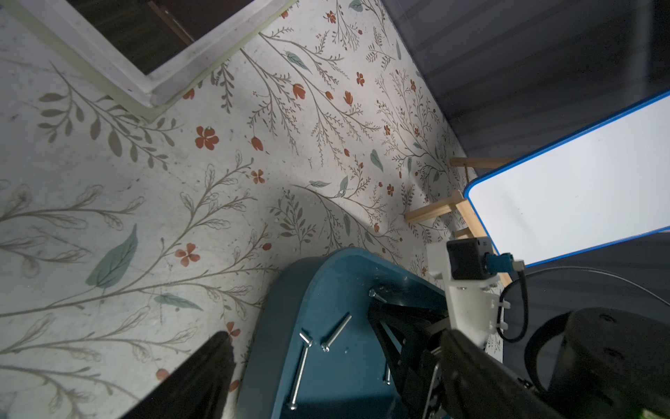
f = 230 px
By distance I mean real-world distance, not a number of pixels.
point x=104, y=118 distance from point x=86, y=386: 5.4 inches
point x=365, y=368–point x=359, y=45 distance: 14.4 inches
depth reading for point x=313, y=274: 6.0 inches
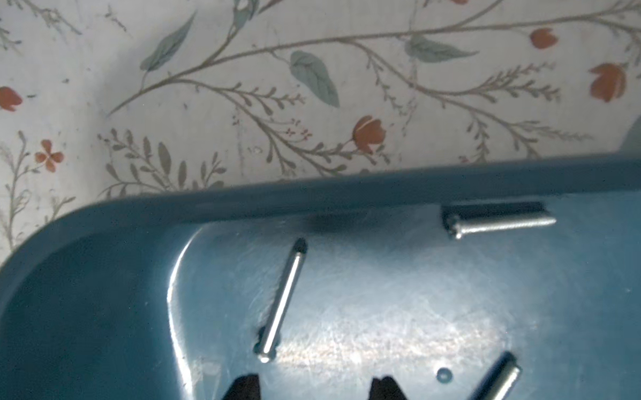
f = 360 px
point x=179, y=322 distance from point x=290, y=39: 4.5 inches
point x=226, y=238–point x=140, y=164 distance: 1.7 inches
depth reading for point x=134, y=264: 4.9 inches
